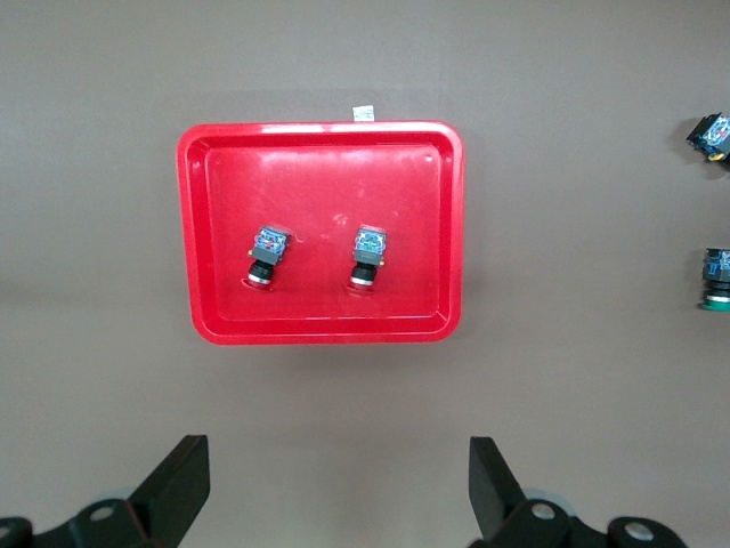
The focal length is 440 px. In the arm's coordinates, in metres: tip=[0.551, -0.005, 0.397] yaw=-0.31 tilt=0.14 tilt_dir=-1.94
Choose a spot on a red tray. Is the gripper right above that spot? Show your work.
Red tray: at (315, 179)
Where the gripper would land: (361, 261)
Error right in the image ≈ -0.055 m
Error up in the image ≈ 0.096 m
Image right, in the arm's axes = (cos(yaw), sin(yaw)) = (cos(-0.31), sin(-0.31)) = (0.952, -0.305)
Image up, in the arm's axes = (-sin(yaw), cos(yaw)) = (0.305, 0.952)
Move = error right × image right + error up × image up = -0.055 × (0.952, -0.305) + 0.096 × (0.305, 0.952) = (-0.023, 0.108) m
Target = tip + move = (0.551, -0.005) + (-0.023, 0.108) = (0.528, 0.103) m
Length of the move = √((-0.023)² + 0.108²) = 0.110 m
Lined up (within 0.02 m)? 0.110 ≥ 0.02, so no
